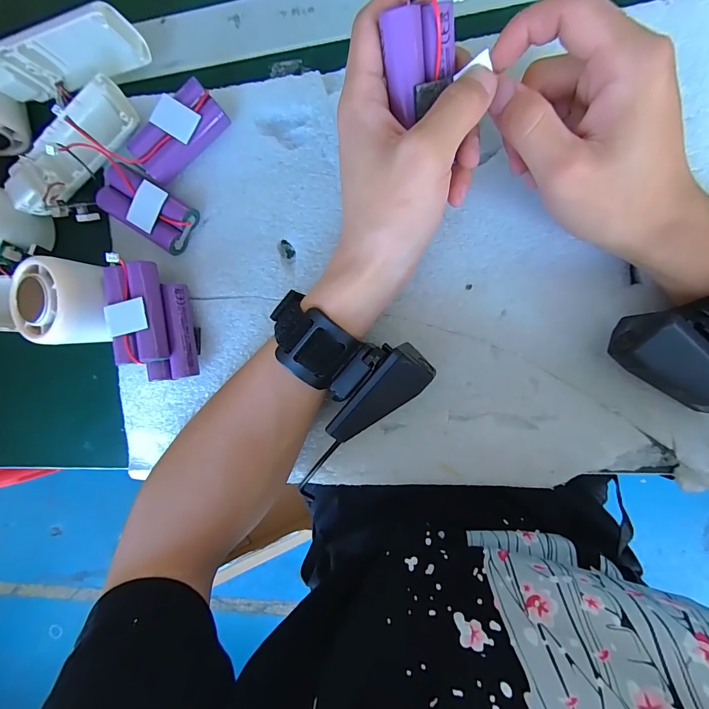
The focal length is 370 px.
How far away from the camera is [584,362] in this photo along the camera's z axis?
0.23 m

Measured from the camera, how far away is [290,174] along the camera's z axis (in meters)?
0.26

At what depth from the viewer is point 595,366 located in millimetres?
229

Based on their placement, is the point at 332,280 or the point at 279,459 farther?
the point at 279,459

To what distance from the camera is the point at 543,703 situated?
18.6 cm

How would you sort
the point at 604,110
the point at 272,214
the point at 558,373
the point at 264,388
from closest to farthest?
the point at 604,110 → the point at 264,388 → the point at 558,373 → the point at 272,214

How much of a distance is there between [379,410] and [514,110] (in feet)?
0.54

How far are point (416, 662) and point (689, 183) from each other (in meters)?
0.28

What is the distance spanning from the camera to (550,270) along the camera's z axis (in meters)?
0.23

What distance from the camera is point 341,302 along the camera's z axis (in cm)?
19.1

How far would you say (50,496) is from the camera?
4.190 ft

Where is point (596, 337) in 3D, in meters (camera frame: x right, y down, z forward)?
(0.148, -0.011, 0.228)

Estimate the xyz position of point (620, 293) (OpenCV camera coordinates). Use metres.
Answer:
(0.161, -0.037, 0.226)

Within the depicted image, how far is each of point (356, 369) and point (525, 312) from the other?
114mm

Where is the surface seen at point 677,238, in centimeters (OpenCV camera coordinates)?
(15.3, -5.5, 17.6)

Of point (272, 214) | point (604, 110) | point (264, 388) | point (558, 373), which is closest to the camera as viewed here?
point (604, 110)

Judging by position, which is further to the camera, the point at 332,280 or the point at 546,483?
the point at 546,483

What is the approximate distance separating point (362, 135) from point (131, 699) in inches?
10.48

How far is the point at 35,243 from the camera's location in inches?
11.26

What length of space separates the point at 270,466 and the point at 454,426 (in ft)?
0.39

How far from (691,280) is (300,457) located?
24.7 cm

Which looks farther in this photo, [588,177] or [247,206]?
[247,206]

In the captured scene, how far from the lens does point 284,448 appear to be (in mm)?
226
